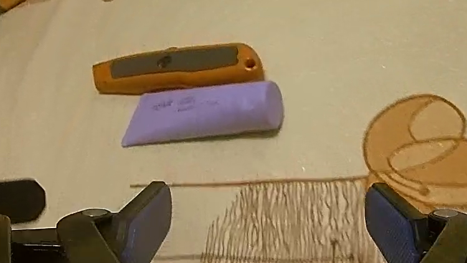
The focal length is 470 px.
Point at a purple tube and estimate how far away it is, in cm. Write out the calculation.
Position in the image: (188, 114)
Endpoints: (198, 88), (203, 137)
Apparent size = √((203 - 198)² + (137 - 88)²) = 49 px
True size ≈ 3.1 cm
Distance from the camera = focal length · true size / apparent size = 470 · 3.1 / 49 = 29.7 cm
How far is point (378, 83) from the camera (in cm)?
28.8
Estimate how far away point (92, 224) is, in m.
0.088
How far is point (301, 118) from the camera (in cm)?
28.5
